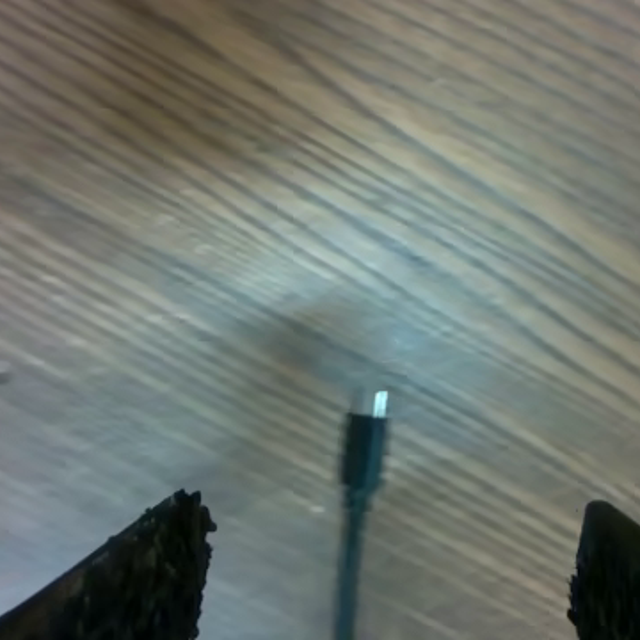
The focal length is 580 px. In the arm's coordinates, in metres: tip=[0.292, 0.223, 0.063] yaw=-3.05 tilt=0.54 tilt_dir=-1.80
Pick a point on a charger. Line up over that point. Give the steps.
Charger: at (356, 472)
Spot straight below the gripper: (355, 459)
Offset right in the picture ~ 0.001 m
Offset up in the picture ~ -0.003 m
Picture right, in the arm's axes = (cos(yaw), sin(yaw)) = (cos(-3.05), sin(-3.05)) = (-0.996, -0.091)
Picture up, in the arm's axes = (-sin(yaw), cos(yaw)) = (0.091, -0.996)
Move = offset right * picture right + offset up * picture up = 0.001 * (-0.996, -0.091) + (-0.003) * (0.091, -0.996) = (-0.001, 0.003) m
Target = tip + move = (0.292, 0.223) + (-0.001, 0.003) = (0.291, 0.226) m
Distance to move = sqrt((-0.001)**2 + 0.003**2) = 0.003 m
Lined up already (within 0.02 m)? 0.003 < 0.02, so yes
